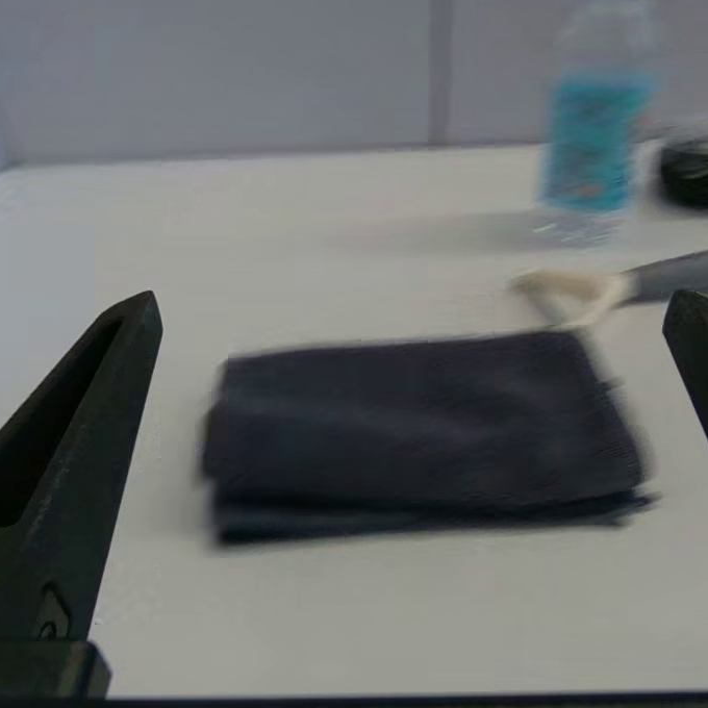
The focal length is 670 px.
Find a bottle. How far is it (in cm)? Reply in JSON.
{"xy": [604, 43], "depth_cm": 38.9}
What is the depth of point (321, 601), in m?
0.24
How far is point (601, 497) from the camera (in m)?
0.27
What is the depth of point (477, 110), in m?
0.61
